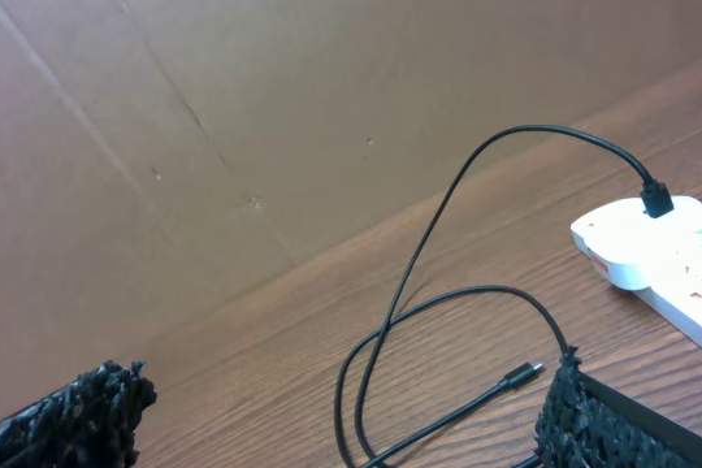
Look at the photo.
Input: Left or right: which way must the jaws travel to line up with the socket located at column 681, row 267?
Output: right
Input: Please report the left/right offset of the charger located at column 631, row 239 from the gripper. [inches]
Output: 7.4 to the right
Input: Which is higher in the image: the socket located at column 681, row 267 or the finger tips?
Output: the socket located at column 681, row 267
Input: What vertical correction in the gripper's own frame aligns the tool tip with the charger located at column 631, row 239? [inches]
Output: 1.9 down
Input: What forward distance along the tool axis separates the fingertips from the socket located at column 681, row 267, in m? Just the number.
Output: 0.164
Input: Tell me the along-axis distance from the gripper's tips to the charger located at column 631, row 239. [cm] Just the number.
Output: 17.9
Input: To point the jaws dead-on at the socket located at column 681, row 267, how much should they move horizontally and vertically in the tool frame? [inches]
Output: 8.4 to the right; 2.4 down
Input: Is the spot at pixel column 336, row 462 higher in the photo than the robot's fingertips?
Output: no
